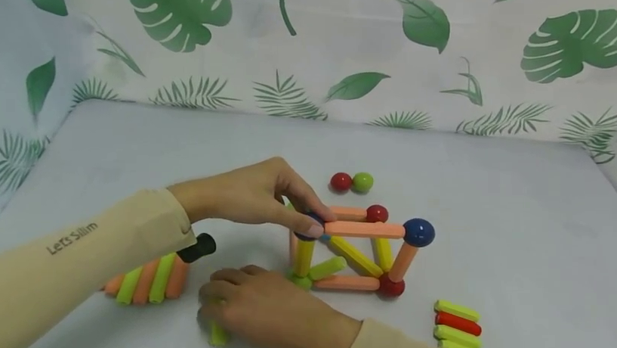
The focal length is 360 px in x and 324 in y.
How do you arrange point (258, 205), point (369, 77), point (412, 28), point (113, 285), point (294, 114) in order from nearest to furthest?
point (258, 205)
point (113, 285)
point (412, 28)
point (369, 77)
point (294, 114)

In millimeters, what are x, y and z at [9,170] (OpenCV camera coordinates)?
(-417, -5, 491)

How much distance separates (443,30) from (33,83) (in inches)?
23.71

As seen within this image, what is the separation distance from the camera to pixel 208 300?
41.9 cm

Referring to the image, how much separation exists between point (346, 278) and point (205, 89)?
0.428 metres

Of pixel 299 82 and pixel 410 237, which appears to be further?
pixel 299 82

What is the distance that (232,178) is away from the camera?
1.112 ft

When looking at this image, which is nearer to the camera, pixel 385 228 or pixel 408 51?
pixel 385 228

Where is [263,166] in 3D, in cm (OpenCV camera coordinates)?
(-4.4, -0.8, 35.3)

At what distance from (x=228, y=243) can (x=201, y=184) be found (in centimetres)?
18.0

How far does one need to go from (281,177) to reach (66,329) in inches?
11.86

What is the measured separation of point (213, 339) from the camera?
1.335ft

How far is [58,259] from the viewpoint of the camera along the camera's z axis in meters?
0.257

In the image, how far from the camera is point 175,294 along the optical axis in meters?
0.441

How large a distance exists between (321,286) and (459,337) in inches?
6.98

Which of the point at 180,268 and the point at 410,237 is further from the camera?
the point at 180,268

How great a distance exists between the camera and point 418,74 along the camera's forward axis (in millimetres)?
608

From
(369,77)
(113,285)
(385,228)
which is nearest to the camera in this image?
(385,228)

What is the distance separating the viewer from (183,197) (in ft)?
1.042

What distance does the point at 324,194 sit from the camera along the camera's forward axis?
1.950ft

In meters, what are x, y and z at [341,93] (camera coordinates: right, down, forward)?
(0.059, -0.158, 0.655)

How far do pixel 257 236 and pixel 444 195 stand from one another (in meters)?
0.337

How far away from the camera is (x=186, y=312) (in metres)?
0.431
